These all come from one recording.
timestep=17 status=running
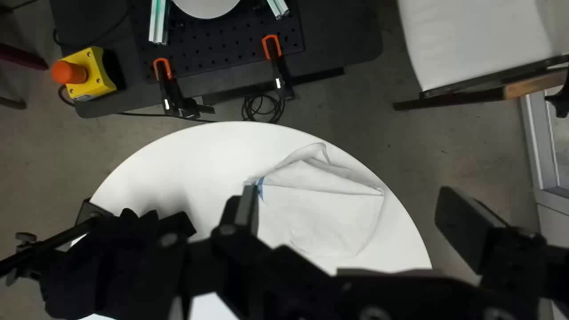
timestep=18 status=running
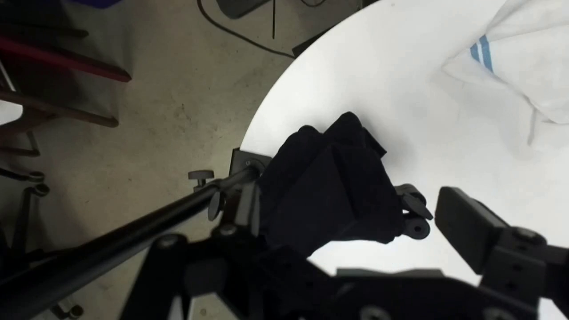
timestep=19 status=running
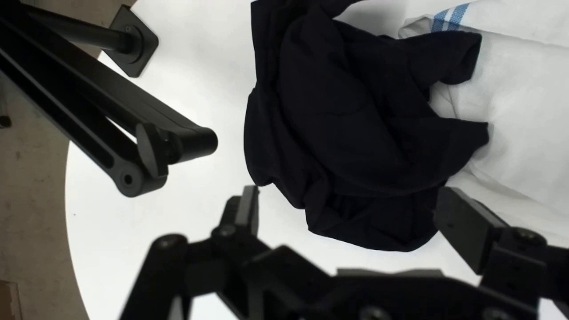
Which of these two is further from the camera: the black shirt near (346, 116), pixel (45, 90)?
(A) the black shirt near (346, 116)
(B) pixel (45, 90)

A

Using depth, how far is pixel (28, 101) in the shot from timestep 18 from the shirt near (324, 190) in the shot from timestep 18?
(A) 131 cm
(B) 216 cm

A

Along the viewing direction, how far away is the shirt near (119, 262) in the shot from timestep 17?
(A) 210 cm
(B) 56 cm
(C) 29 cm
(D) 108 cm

B

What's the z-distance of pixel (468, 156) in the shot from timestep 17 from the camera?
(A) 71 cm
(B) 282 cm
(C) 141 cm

C

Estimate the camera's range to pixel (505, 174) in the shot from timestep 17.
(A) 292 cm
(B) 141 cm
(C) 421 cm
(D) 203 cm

B

